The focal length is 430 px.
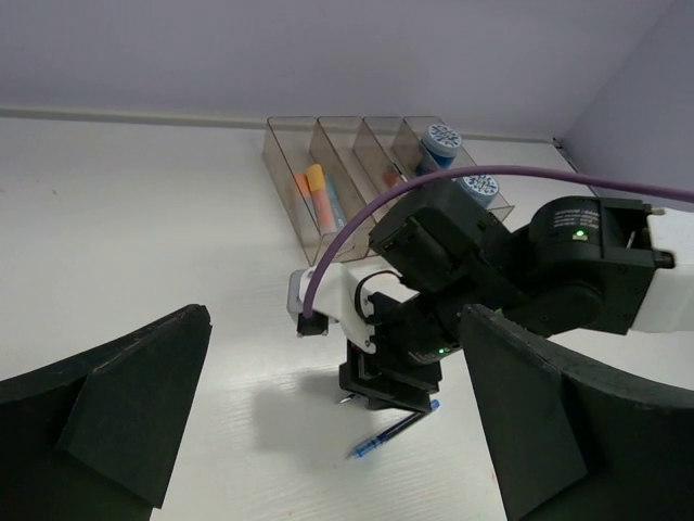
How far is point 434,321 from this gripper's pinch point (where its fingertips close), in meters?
0.176

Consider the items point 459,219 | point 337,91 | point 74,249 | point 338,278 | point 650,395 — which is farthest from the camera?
point 337,91

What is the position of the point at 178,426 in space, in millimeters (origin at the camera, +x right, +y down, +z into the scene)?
(-51, 47, 125)

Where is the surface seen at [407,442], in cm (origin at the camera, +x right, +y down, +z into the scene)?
(5.9, 18.2, 43.8)

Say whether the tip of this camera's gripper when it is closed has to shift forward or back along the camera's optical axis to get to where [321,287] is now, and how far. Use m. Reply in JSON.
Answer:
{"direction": "forward", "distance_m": 0.168}

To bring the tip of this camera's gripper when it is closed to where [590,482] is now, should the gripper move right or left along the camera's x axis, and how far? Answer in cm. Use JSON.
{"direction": "right", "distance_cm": 4.7}

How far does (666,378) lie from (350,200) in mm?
517

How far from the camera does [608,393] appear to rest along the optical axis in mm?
70

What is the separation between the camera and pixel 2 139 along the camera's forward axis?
0.515 metres

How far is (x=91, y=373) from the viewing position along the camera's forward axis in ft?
0.279

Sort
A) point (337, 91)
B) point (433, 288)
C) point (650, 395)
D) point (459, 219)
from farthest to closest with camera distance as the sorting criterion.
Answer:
point (337, 91) > point (433, 288) > point (459, 219) > point (650, 395)

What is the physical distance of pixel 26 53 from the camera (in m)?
0.521

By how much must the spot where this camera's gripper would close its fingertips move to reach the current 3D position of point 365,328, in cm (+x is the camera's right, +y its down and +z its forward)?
(1.8, 3.2, 18.7)

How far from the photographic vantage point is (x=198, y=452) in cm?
37.6

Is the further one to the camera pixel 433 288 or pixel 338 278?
pixel 338 278

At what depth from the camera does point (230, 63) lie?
607mm

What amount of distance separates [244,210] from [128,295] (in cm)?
18.3

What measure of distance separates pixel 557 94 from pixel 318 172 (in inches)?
23.06

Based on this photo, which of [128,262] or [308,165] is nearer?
[128,262]

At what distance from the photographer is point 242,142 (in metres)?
0.637

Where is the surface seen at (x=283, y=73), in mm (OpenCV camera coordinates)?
(-102, -296, 647)

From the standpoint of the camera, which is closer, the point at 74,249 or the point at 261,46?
the point at 74,249

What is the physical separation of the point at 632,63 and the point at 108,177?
3.147 ft

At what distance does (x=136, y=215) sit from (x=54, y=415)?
19.11 inches

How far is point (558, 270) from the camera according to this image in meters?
0.245

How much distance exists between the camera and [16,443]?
0.066m

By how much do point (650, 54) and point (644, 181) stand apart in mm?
238
